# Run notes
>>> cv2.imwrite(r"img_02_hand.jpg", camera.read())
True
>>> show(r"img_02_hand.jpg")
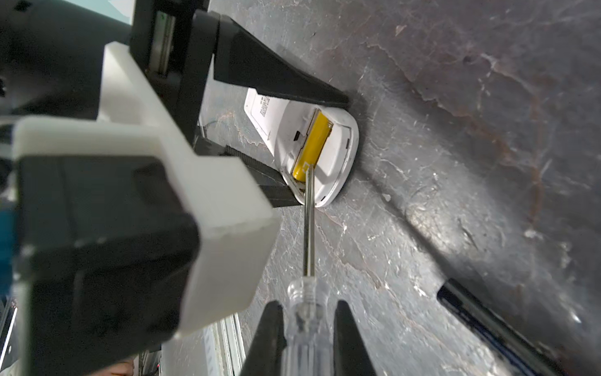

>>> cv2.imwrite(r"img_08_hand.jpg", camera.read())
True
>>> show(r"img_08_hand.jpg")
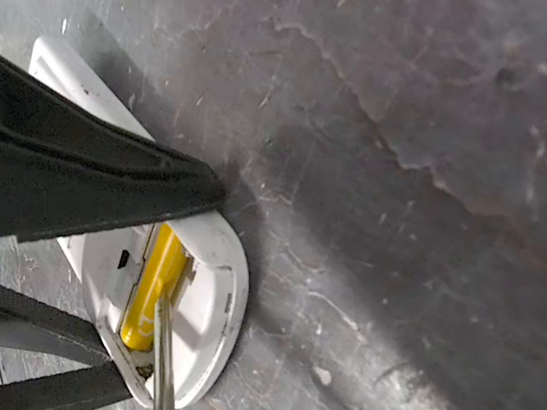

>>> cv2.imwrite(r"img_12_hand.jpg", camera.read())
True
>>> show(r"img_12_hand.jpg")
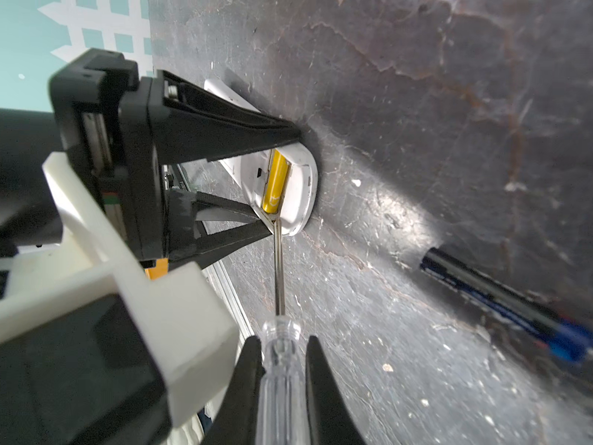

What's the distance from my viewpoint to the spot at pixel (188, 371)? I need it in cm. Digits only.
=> 6
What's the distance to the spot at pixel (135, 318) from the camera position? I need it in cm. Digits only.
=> 6
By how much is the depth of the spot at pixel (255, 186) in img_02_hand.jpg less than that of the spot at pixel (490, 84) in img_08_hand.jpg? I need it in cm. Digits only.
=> 3
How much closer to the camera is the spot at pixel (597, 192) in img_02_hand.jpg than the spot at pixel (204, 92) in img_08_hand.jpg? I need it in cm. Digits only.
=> 9
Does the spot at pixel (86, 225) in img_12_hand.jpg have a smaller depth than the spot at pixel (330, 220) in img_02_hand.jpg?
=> Yes.
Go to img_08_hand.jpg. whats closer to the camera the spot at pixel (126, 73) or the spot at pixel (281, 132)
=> spot at pixel (281, 132)
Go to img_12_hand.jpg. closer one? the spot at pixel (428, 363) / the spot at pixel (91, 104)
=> spot at pixel (91, 104)
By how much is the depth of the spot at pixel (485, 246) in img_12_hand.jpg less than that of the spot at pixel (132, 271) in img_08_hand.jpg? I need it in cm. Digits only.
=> 7
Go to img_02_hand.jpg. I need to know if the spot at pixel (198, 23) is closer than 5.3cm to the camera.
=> No.
